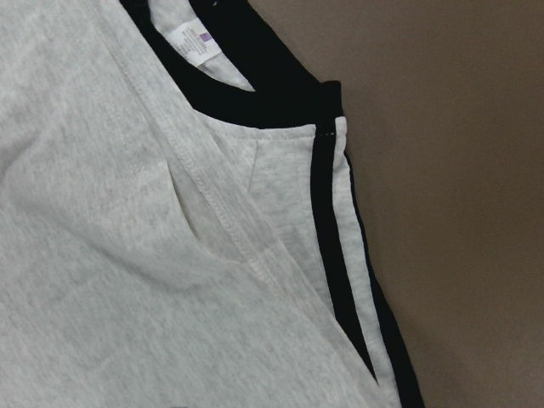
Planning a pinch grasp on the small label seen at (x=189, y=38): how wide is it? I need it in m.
About 0.020 m.
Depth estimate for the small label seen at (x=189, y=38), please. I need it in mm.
About 224 mm.
